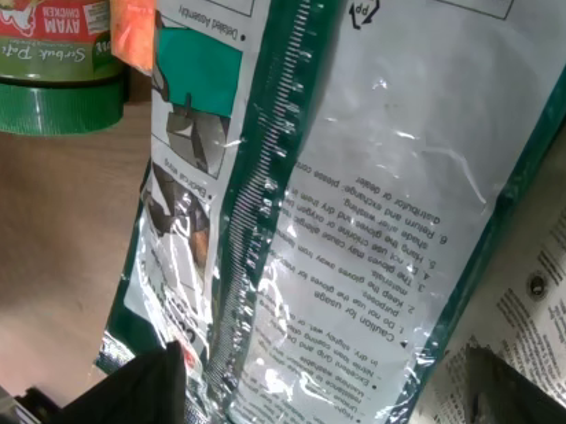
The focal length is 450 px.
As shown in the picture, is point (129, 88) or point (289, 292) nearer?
point (289, 292)

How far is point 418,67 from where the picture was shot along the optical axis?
0.092 m

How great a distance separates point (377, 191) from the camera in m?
0.105

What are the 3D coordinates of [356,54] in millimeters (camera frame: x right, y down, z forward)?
(17, -36, 99)

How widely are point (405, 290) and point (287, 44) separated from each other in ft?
0.221

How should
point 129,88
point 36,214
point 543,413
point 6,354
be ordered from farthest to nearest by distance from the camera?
point 6,354 → point 36,214 → point 129,88 → point 543,413

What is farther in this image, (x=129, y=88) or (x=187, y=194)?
(x=129, y=88)

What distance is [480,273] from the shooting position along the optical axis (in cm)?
10.1

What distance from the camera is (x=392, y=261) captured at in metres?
0.108

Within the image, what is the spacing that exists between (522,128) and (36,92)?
0.617ft

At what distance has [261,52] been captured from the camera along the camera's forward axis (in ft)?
0.378

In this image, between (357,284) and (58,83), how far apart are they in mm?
157

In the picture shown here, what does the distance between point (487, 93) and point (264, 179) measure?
62 mm

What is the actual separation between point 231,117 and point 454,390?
0.109 m

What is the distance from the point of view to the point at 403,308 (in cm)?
11.0

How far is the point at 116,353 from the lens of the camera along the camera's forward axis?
220 millimetres

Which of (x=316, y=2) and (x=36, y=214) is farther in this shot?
(x=36, y=214)

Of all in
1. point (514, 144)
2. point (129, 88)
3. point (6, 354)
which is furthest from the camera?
point (6, 354)

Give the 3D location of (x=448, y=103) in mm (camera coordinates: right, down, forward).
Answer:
(34, -23, 90)

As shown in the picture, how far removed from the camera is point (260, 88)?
11.8 cm

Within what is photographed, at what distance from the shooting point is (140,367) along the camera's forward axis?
0.083 m

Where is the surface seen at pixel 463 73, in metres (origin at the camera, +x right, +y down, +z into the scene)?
(0.036, -0.028, 0.087)

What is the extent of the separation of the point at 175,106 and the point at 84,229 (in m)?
0.217
